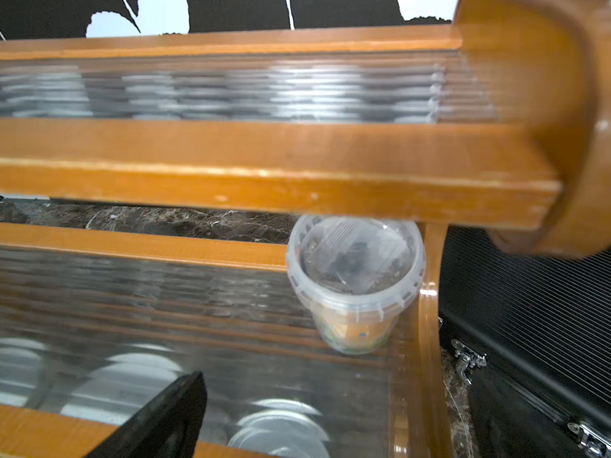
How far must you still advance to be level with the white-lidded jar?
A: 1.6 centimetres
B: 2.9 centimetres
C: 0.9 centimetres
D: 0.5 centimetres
B
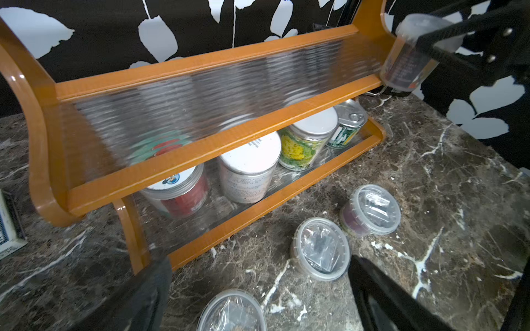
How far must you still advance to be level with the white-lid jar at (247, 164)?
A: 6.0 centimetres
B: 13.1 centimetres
B
